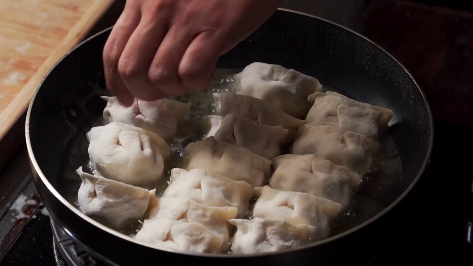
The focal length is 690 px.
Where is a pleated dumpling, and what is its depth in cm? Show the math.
Location: (197, 215)
Edges: (155, 203), (228, 224)
Size in pixels = sqrt((228 - 155)^2 + (224 - 203)^2) = 76 px
True size: about 5.8 cm
Distance from the camera = focal length * true size / size in pixels = 690 * 5.8 / 76 = 52.7 cm
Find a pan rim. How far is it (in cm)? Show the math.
Location: (207, 255)
Edges: (39, 175), (428, 158)
Size in pixels = sqrt((428 - 39)^2 + (175 - 158)^2) = 389 px
True size: about 27.1 cm
Distance from the camera = focal length * true size / size in pixels = 690 * 27.1 / 389 = 48.1 cm
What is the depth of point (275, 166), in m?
0.590
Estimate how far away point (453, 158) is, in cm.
67.2
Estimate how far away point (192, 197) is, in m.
0.542
